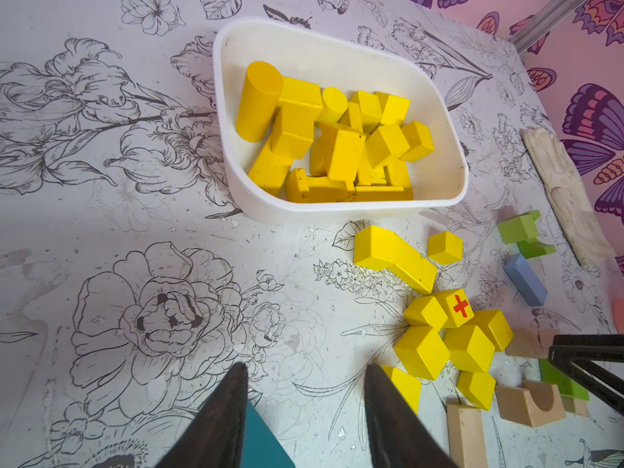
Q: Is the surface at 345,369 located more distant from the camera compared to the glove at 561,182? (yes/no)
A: no
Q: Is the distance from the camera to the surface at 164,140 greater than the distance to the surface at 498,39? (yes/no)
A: no
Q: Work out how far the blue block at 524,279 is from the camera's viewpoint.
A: 34cm
